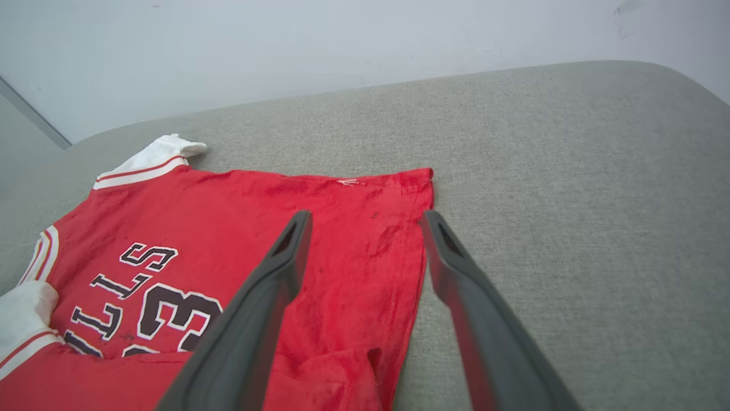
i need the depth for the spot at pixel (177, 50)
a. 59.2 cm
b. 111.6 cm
a

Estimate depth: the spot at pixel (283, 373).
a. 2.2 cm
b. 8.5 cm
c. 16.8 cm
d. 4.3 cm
c

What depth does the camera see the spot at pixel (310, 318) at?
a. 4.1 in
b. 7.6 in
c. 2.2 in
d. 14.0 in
b

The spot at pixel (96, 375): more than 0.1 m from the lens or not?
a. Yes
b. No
a

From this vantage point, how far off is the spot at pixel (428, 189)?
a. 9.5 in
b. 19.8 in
a

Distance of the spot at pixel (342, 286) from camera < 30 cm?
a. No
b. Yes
b

